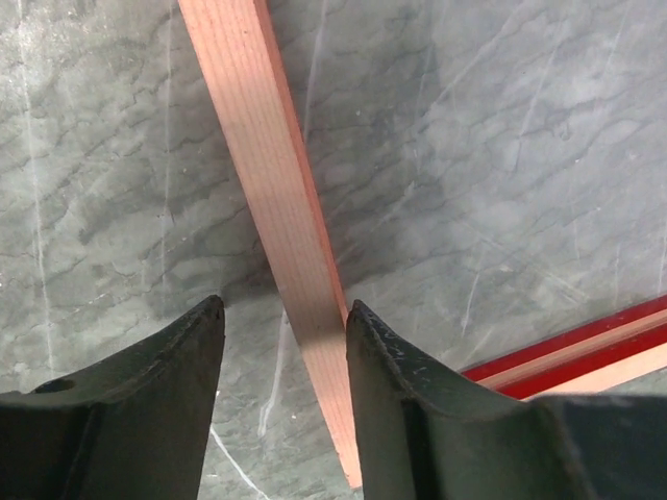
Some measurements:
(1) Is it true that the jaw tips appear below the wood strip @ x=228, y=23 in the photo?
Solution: yes
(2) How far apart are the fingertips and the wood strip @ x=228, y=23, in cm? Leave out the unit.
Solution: 8.5
